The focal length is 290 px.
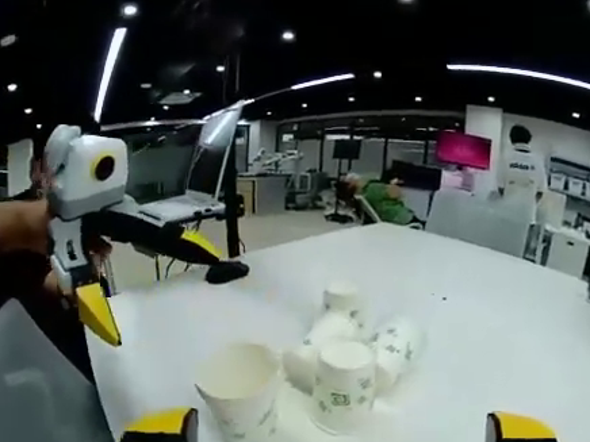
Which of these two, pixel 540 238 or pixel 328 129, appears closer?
pixel 540 238

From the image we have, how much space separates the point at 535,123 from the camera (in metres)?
3.281

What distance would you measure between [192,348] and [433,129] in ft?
17.546

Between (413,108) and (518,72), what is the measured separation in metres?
2.541

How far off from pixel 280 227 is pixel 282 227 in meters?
0.019

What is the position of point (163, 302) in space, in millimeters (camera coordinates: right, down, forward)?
(-269, 148, 513)

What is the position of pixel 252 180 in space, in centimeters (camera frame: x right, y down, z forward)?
(-76.2, -73.3, 503.1)

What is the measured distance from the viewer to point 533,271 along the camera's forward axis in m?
0.717

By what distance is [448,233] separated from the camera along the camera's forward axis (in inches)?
42.63

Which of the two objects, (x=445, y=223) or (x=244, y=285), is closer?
(x=244, y=285)

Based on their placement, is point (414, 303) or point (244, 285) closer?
point (414, 303)

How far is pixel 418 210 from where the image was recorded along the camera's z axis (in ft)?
13.780

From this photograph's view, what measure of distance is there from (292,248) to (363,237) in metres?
0.296

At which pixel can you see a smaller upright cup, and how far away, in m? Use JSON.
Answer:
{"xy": [343, 387], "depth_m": 0.222}

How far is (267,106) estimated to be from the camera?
5.651 m

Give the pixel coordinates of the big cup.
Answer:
(241, 392)

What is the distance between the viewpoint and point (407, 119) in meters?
4.832

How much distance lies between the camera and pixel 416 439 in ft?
0.676

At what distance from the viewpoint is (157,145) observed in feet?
18.096
